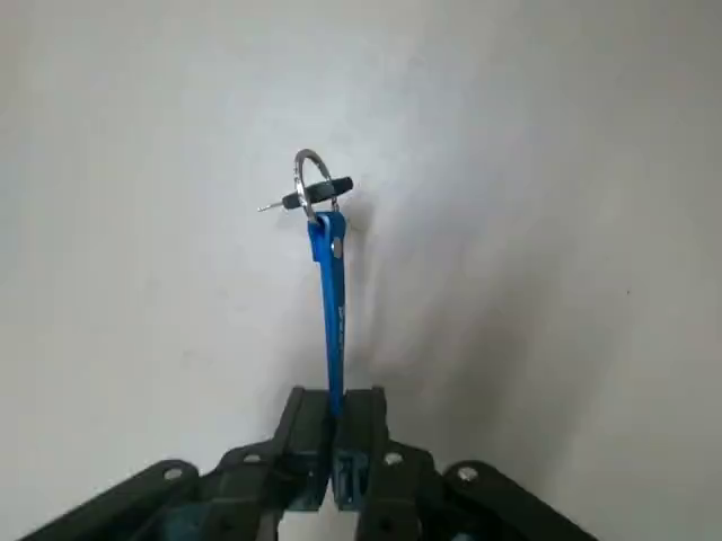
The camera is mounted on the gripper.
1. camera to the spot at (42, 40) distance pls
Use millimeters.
223 mm
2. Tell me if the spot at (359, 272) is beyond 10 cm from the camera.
Yes
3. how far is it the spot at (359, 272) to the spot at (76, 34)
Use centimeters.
19.1 cm
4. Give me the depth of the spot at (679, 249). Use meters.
0.229 m
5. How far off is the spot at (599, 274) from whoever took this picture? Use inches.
9.1 in
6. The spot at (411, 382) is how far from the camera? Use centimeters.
23.8 cm
